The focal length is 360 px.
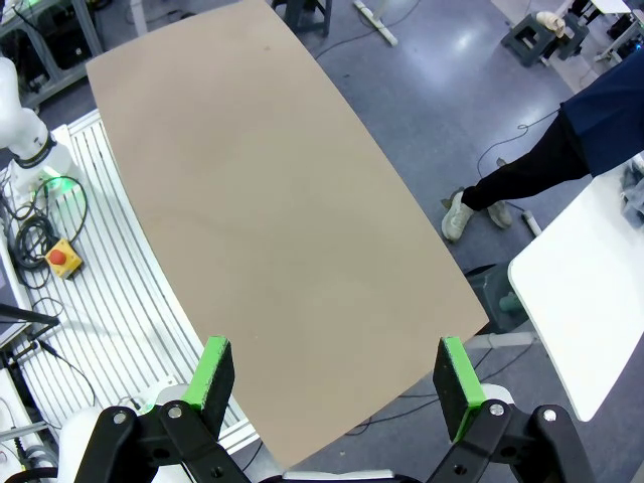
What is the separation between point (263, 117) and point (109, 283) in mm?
577

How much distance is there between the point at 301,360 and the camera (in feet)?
2.408

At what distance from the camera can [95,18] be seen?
1741mm

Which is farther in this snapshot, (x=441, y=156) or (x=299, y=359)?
(x=441, y=156)

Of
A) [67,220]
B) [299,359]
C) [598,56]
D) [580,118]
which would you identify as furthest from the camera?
[598,56]

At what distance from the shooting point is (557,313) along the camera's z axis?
0.893 metres

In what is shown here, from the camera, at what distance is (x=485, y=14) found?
8.567 ft

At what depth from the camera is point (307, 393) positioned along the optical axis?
71.8 cm

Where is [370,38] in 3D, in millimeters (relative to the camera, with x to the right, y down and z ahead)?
(321, -1437, 2188)

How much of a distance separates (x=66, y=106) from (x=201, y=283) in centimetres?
188.4

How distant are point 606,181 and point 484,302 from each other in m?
0.709

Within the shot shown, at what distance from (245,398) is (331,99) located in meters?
0.761

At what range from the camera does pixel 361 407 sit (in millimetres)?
730

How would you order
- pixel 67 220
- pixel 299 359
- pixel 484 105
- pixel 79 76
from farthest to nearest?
pixel 484 105 > pixel 79 76 > pixel 67 220 > pixel 299 359

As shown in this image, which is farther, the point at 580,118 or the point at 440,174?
the point at 440,174

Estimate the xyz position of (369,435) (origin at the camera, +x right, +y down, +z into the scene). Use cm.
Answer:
(21.6, 86.7, 154.9)

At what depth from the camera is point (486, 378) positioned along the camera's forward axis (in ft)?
5.654

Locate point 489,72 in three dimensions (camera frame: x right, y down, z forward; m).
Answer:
(1.261, -1.343, 2.350)

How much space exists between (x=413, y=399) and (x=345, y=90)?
174.2cm

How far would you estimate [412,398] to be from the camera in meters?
1.631

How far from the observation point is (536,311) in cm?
88.1

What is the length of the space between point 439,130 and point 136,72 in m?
1.757
